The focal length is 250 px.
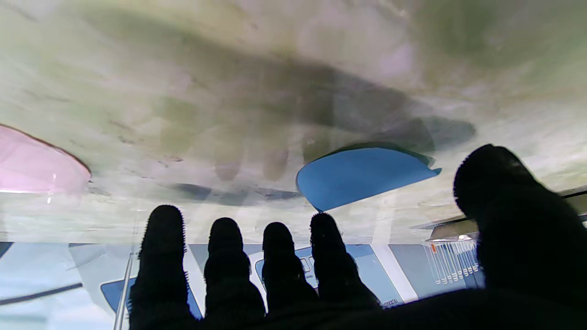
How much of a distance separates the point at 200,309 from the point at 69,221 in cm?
25.1

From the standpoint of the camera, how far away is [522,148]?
0.436 ft

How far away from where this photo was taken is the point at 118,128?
0.09 metres

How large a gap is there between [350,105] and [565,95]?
8.1 cm

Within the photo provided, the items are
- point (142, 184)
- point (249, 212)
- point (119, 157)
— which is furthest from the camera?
point (249, 212)

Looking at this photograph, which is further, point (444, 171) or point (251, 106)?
point (444, 171)

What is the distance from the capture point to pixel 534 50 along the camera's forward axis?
70 millimetres

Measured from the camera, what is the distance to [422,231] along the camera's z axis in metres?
0.42

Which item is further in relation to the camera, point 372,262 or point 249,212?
point 372,262

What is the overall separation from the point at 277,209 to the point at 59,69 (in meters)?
0.17

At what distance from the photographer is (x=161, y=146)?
10.5 centimetres

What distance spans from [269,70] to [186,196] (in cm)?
12.6

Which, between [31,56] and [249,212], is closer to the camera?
[31,56]

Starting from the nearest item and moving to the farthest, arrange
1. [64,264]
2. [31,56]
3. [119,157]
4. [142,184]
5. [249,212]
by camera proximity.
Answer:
[31,56] → [119,157] → [142,184] → [249,212] → [64,264]

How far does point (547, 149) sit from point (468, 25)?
0.416 ft

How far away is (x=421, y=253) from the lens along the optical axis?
73.1 cm

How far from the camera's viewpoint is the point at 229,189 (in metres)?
0.16

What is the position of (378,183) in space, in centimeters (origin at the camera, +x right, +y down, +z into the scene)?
(5.0, 1.0, 14.6)

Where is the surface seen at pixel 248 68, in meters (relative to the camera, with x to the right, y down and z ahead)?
(-0.012, -0.027, 0.069)

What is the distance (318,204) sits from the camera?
0.16 metres

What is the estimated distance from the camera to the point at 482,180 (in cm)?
7.0

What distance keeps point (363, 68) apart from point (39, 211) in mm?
231

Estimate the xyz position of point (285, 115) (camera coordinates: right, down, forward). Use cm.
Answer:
(-0.2, -1.8, 9.0)
